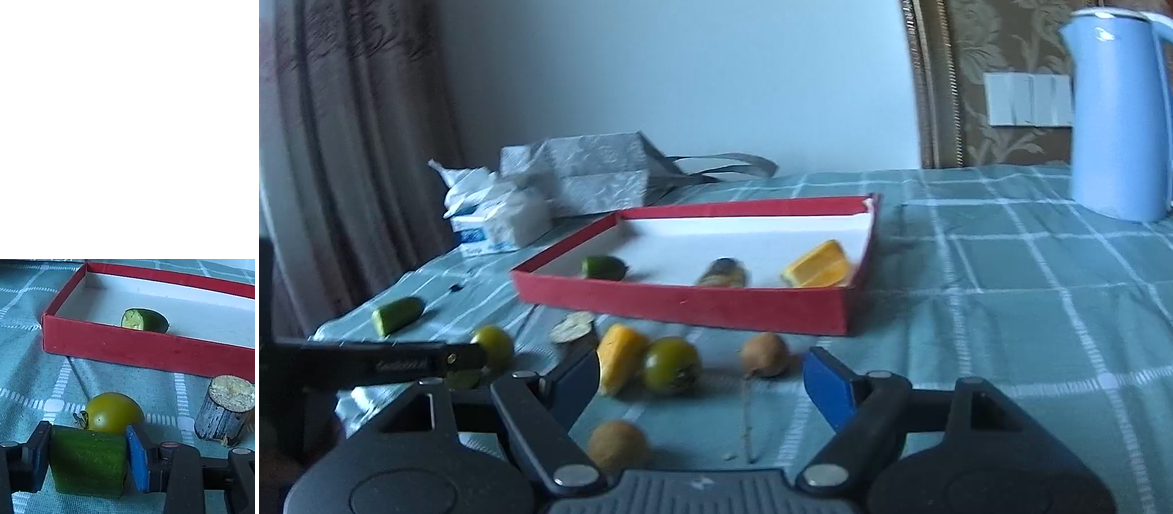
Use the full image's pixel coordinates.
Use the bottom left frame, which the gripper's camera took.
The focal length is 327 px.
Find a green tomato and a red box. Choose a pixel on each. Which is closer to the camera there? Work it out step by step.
Green tomato: at (112, 413), depth ~ 17.5 cm
Red box: at (180, 354), depth ~ 25.0 cm
Compare the depths: 17.5 < 25.0
Closer to the camera: green tomato
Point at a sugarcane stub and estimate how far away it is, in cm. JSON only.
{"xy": [226, 413], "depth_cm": 18.3}
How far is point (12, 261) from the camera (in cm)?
51.9
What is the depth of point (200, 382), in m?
0.254
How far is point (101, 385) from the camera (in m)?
0.243
